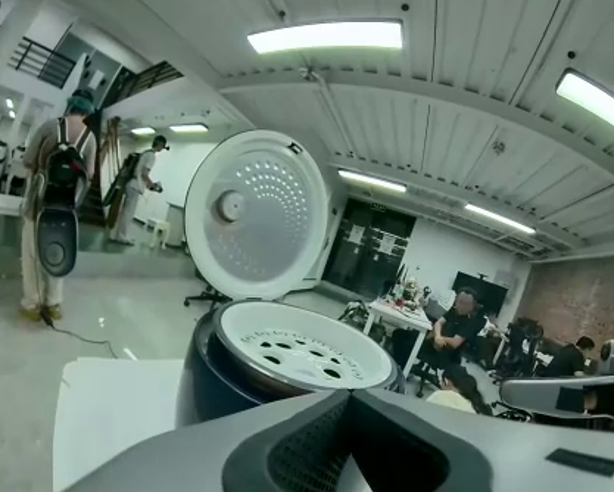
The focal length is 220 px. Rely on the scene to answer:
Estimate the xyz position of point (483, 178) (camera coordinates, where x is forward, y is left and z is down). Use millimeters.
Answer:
(2625, -2525, -1094)

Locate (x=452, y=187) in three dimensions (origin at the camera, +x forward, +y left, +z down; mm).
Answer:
(3235, -2393, -1065)

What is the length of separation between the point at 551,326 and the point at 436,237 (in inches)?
107.97

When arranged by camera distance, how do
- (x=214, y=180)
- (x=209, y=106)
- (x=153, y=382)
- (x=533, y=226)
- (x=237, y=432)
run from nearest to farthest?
(x=237, y=432), (x=214, y=180), (x=153, y=382), (x=533, y=226), (x=209, y=106)

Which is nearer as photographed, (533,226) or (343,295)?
(533,226)

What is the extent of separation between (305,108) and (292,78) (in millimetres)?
762

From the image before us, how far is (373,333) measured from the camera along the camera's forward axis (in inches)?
75.01

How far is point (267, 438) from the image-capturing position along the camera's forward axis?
0.187ft

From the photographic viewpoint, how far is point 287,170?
0.374 metres

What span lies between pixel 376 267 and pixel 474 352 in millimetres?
2627

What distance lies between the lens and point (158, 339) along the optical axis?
5.329 feet

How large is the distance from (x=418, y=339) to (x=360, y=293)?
8.803 feet

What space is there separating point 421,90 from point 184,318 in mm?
3104

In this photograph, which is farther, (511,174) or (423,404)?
(511,174)

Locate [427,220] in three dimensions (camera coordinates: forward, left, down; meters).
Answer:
(4.049, -2.384, -0.579)

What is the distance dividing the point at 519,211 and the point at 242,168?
4.343 m

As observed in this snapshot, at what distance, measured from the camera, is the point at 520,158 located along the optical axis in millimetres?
1819

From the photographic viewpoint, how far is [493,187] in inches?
105.35

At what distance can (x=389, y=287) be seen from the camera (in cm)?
235.5

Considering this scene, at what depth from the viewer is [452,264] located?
379.0cm

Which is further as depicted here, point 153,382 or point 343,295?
point 343,295

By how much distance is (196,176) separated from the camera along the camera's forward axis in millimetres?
258

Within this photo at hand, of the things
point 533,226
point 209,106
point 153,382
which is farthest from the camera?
point 209,106
